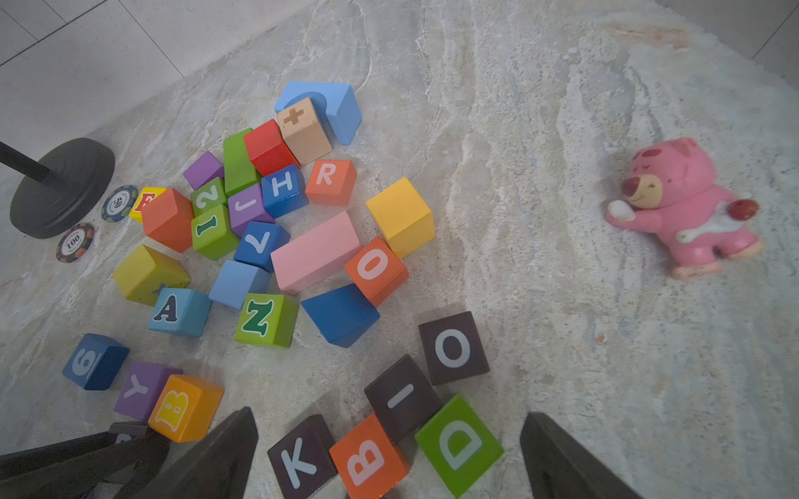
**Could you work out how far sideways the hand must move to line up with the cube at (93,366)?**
left by 21.2 centimeters

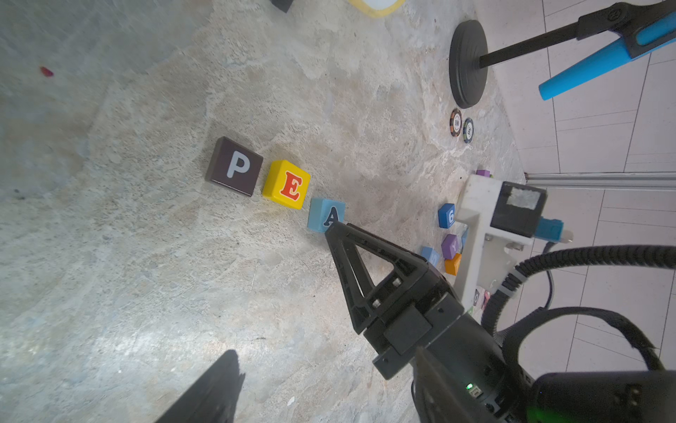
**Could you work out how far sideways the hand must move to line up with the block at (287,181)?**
left by 3.2 centimeters

